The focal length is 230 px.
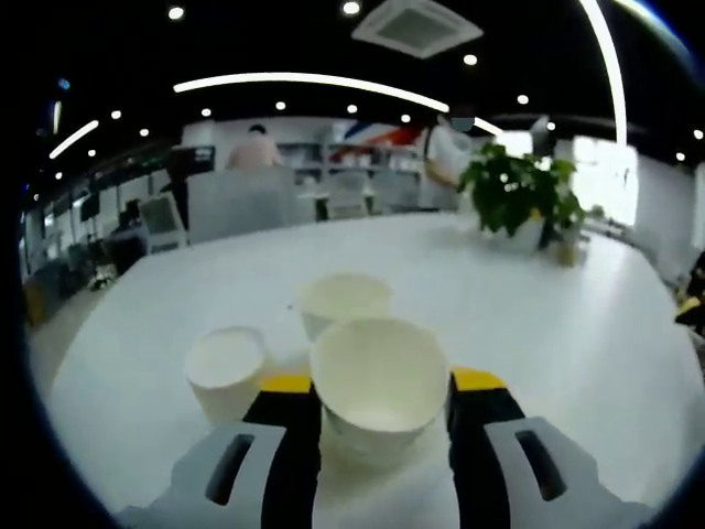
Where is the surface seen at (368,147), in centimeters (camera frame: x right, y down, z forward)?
(-19.3, -295.6, 506.9)

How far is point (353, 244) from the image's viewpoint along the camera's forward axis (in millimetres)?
605

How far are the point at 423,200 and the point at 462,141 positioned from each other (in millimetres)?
469

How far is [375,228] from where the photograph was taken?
792 mm

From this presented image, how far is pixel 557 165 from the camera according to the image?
17.69 inches

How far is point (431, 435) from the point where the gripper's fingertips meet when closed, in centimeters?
8.4

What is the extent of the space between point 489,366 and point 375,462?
146 mm

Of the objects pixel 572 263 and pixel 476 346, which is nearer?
pixel 476 346

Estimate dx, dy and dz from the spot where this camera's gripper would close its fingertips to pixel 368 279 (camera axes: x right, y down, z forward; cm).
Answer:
(-0.4, -4.4, 6.5)

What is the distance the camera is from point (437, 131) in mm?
1231

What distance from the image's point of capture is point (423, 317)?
0.29 metres

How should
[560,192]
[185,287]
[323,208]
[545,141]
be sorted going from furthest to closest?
[323,208], [545,141], [560,192], [185,287]

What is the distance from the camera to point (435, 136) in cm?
124.4

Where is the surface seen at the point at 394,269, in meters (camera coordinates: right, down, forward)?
(0.035, -0.003, 0.446)

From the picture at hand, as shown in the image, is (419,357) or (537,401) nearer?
(419,357)

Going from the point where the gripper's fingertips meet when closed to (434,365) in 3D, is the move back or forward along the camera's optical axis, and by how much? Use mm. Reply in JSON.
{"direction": "back", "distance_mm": 19}

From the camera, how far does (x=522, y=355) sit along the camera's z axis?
21.1 cm

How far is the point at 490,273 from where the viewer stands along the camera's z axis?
42.8 cm

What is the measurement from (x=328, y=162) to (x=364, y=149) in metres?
0.96

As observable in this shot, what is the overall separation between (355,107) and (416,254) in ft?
18.20

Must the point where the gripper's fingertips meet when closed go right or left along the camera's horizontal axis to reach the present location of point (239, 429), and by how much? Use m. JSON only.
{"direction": "left", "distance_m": 0.047}

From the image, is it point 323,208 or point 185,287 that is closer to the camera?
point 185,287

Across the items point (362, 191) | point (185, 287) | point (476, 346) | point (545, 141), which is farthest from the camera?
point (362, 191)

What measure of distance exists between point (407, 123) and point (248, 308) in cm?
660.3

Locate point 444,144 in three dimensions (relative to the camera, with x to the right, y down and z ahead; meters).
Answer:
(0.408, -0.756, 1.226)

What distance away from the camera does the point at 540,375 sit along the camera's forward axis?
0.586 feet

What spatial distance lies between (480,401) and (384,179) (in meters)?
4.65
